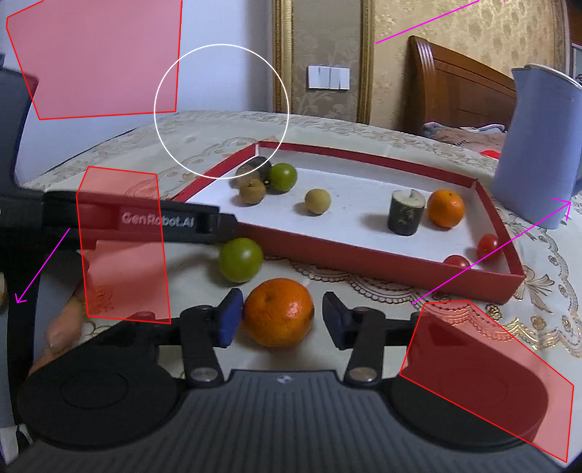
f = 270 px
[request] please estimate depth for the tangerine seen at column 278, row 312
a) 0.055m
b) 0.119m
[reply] b
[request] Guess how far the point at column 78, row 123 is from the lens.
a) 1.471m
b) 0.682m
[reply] b
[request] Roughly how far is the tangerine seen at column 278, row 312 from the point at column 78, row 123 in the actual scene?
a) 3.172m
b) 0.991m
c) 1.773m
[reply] b
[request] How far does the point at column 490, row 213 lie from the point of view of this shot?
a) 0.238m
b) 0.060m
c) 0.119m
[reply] a
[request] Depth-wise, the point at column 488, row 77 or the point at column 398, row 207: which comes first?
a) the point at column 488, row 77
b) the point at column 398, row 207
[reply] b
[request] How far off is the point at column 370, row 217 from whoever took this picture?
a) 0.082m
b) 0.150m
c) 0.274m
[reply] c
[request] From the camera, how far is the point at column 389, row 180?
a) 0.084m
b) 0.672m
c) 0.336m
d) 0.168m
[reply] c
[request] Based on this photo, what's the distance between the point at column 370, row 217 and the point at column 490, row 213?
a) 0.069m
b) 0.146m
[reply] b
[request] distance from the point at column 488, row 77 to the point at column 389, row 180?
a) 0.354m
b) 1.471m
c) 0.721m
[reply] b
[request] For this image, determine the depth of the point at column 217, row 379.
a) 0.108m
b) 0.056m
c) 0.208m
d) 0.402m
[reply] b
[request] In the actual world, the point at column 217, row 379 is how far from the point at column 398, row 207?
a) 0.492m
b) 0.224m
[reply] b
